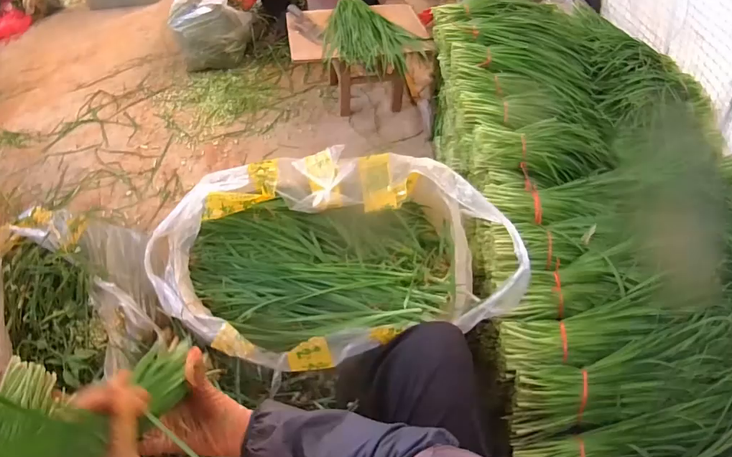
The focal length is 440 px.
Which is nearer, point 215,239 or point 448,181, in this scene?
point 448,181

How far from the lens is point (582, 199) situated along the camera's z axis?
0.880 metres

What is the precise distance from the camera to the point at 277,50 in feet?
5.648

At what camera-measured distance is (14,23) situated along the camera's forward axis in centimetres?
199.2

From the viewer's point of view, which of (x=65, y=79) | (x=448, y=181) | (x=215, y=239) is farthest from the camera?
(x=65, y=79)

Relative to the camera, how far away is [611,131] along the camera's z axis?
1057 millimetres

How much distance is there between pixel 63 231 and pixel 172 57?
47.17 inches

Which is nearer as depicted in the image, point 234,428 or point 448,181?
point 234,428

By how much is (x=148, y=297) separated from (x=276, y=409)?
67.9cm

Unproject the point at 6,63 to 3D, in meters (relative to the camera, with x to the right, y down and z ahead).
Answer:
(-2.100, -0.922, 1.819)

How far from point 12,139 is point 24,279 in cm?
98.3

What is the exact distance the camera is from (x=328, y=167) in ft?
2.792

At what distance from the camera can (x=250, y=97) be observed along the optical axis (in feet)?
5.006

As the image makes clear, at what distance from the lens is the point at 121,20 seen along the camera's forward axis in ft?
6.548

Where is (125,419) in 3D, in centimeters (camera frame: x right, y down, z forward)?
(-17.3, 15.5, 28.0)

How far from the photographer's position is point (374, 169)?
816 millimetres

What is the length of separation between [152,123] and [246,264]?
3.196 feet

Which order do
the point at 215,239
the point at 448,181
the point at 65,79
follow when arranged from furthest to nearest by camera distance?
the point at 65,79 > the point at 215,239 > the point at 448,181

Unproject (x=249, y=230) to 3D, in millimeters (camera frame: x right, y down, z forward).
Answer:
(-217, 5, 812)

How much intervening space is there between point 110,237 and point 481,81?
3.341 ft

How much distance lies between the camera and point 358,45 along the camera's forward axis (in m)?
1.241

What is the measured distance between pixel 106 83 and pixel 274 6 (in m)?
0.830
